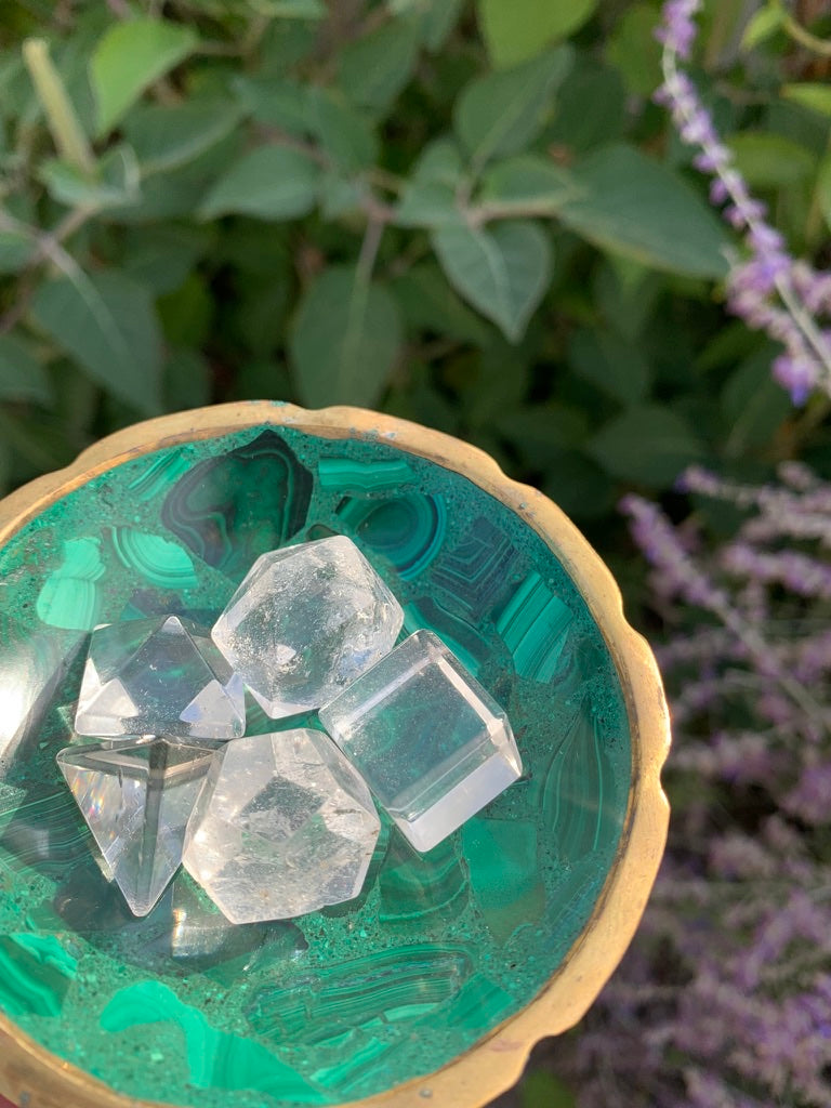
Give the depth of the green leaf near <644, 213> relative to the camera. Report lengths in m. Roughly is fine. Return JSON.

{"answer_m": 0.49}

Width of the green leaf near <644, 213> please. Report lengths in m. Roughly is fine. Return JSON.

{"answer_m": 0.03}

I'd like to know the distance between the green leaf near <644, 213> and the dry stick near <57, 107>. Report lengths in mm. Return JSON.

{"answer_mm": 182}

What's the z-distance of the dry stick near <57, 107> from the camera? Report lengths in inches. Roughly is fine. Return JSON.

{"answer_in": 18}

